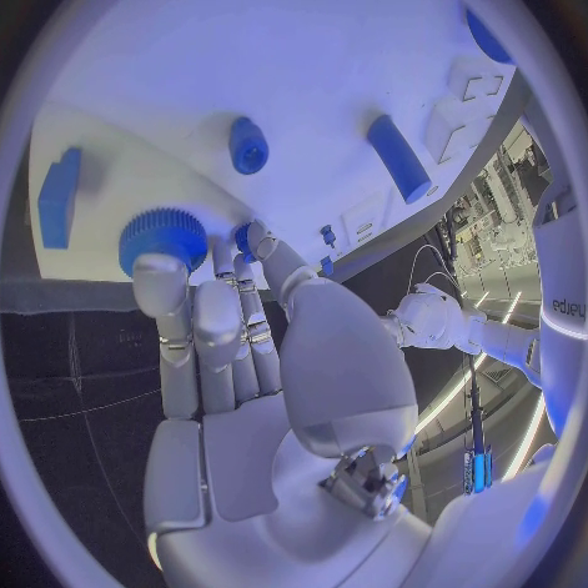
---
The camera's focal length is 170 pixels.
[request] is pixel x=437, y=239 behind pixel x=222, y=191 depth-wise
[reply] yes
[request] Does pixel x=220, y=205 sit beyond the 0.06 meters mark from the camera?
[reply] yes
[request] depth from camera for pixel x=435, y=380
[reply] Estimated at 1.012 meters.
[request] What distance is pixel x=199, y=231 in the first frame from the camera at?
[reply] Roughly 0.097 meters.
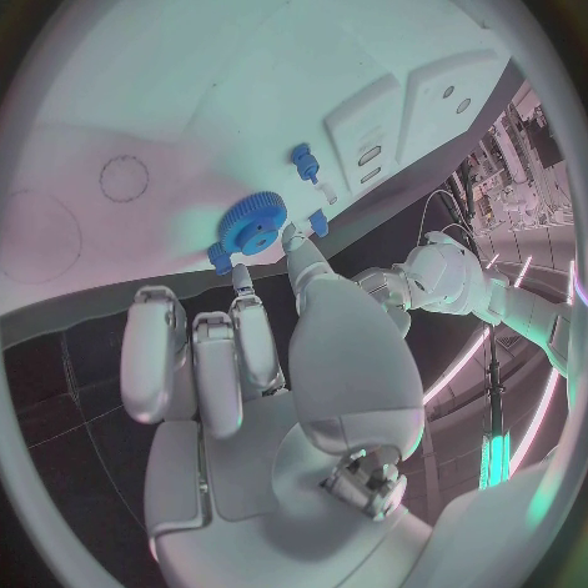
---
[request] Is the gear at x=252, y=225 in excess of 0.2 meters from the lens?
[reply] no
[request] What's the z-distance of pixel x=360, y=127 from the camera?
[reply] It's about 0.089 meters away.
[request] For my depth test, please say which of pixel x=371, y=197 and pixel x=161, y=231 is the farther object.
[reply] Pixel x=371, y=197 is the farther one.
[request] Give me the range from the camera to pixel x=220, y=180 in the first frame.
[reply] Roughly 0.071 meters from the viewpoint.
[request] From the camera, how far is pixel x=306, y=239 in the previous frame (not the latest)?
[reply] 0.189 meters.
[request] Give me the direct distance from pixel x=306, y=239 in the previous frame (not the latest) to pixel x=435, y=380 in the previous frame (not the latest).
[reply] Somewhere around 1.515 meters.
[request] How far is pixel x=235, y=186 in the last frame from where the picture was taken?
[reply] Somewhere near 0.099 meters.
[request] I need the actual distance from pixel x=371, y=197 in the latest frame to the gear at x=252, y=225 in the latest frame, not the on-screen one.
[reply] approx 0.233 meters
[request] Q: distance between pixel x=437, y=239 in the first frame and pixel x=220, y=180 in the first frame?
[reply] 0.907 meters
